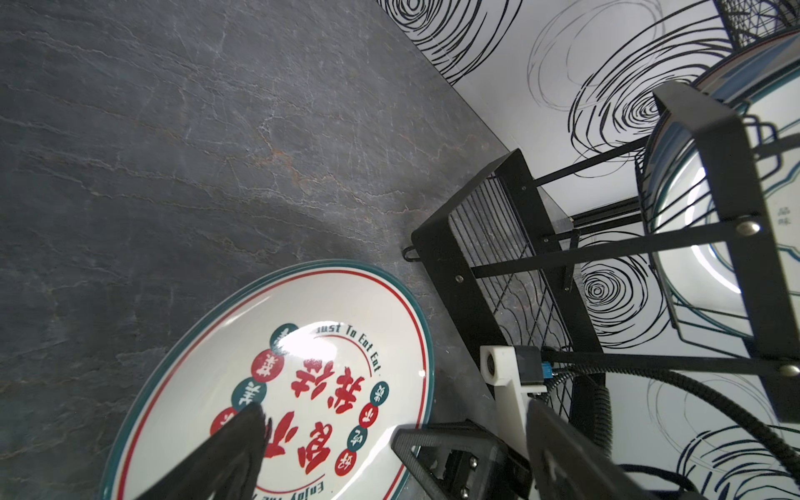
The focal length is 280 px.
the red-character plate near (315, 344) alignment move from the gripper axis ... Left: 5 cm, then down: 5 cm.
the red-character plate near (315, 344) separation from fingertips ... 11 cm.
